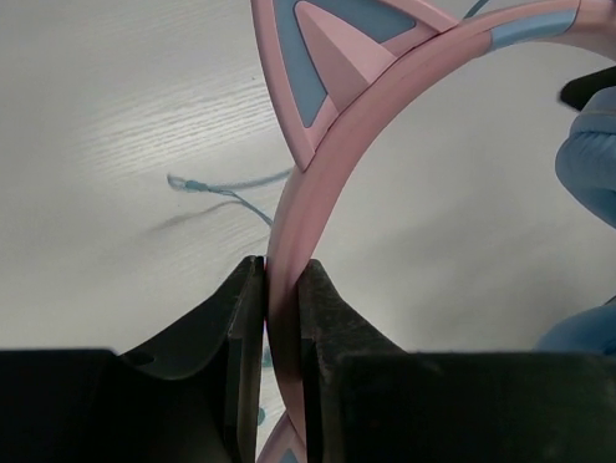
(1) How far does the point at (97, 162) lie from the point of view of this shot? In millimeters, please. Roughly is fine. Tell me briefly.
Solution: Approximately 393 millimetres.
(2) How far does the pink headband at pixel (372, 95) lie from the point of view of this shot? In millimeters, please. Roughly is fine. Tell me briefly.
Solution: Approximately 122 millimetres.
(3) How far does the point at (493, 148) lie from the point of view of this shot? In millimeters, please. Roughly is fine. Tell me briefly.
Solution: Approximately 557 millimetres.
(4) How far does the point at (605, 330) lie from the point of view of this shot? In millimeters, please. Roughly is fine. Tell me briefly.
Solution: Approximately 181 millimetres.
